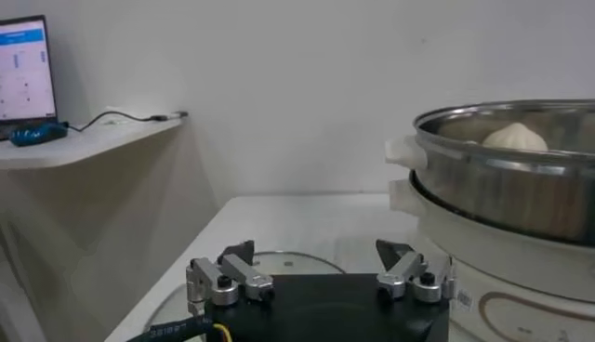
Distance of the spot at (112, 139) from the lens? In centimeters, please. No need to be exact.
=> Around 54 cm.
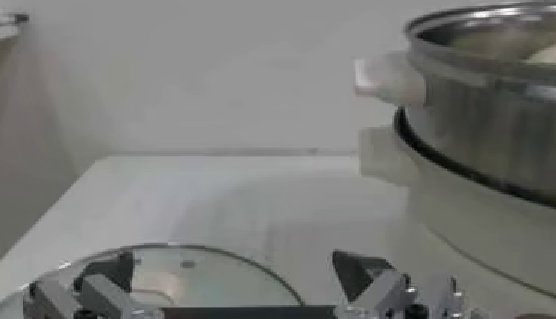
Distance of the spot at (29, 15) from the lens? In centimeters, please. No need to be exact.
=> Around 68 cm.
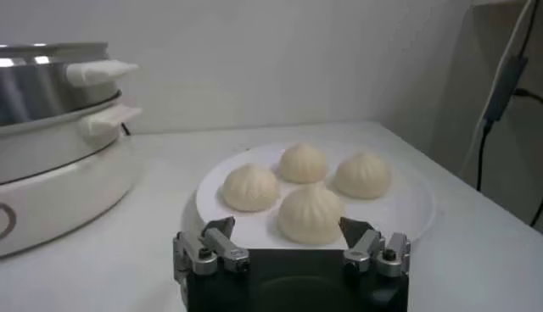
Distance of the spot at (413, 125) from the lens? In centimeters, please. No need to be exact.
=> Around 73 cm.
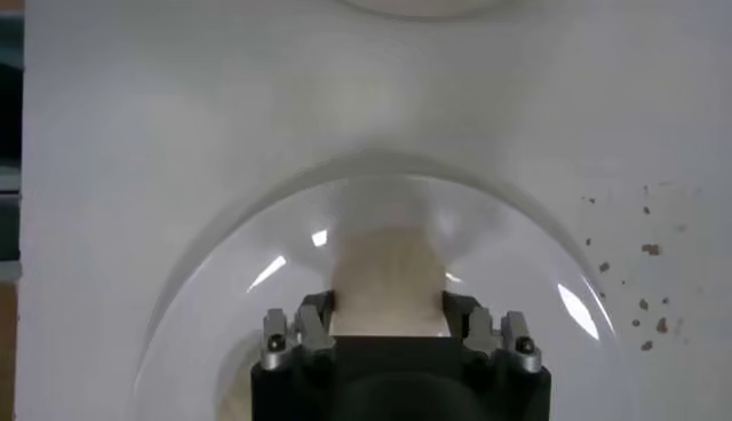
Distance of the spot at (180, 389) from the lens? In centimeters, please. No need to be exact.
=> Around 23 cm.
